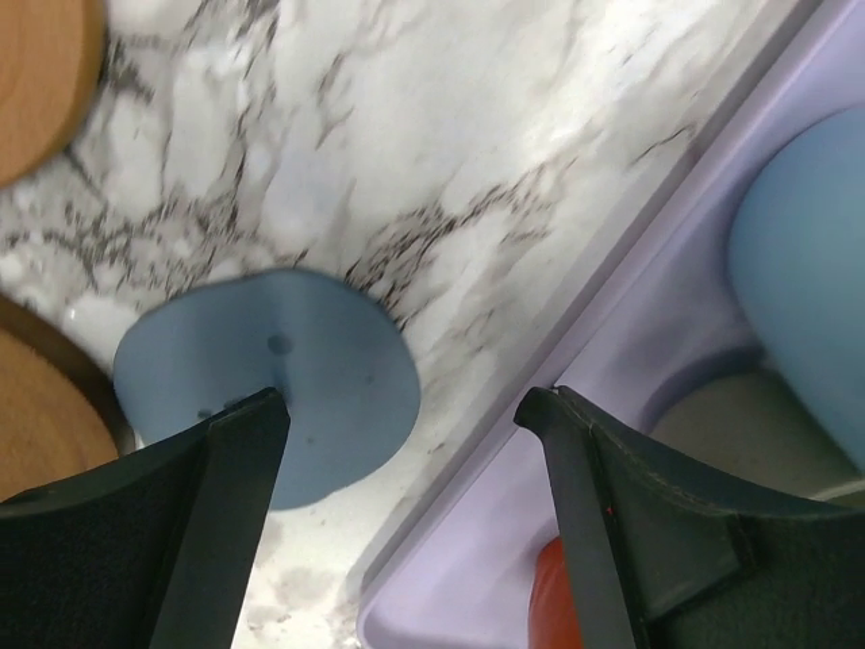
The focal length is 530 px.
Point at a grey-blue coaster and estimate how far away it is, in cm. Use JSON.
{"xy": [291, 377], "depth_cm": 14.9}
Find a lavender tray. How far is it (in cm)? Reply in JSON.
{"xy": [635, 338], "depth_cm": 15.4}
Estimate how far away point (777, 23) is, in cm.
11.5
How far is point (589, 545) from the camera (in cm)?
10.4
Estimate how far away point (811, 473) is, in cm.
12.1
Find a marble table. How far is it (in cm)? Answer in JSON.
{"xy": [446, 150], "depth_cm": 12.2}
